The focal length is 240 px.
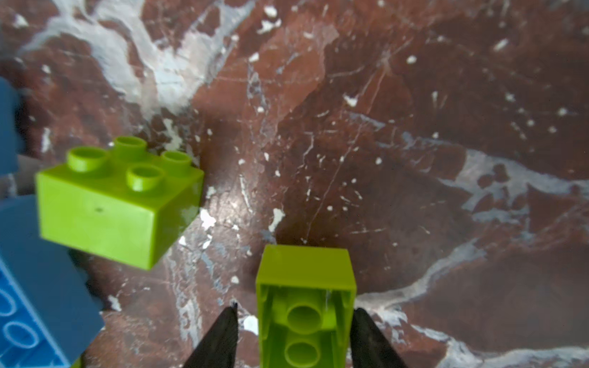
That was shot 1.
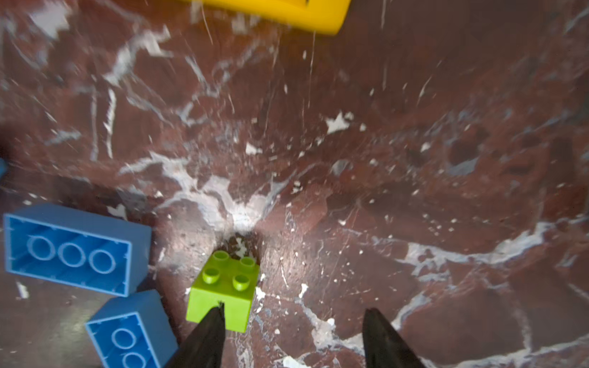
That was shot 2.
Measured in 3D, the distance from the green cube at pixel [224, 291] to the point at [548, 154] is 19.3 cm.
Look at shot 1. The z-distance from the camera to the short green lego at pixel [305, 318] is 8.8 cm.
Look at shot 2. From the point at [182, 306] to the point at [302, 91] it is 14.9 cm.
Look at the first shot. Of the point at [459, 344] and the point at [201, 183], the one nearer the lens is the point at [201, 183].
